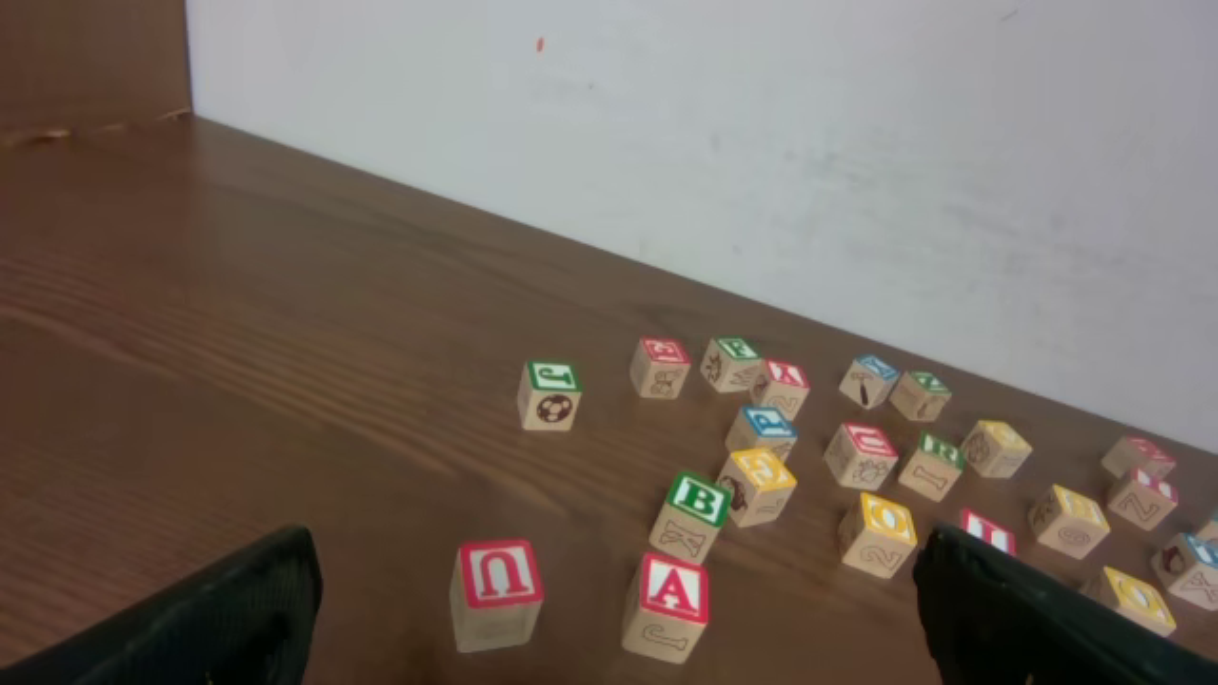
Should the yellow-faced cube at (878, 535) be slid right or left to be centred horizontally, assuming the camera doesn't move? Left
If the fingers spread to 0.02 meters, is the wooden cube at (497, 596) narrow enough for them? No
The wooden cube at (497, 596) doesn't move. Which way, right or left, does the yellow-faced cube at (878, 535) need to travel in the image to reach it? Left
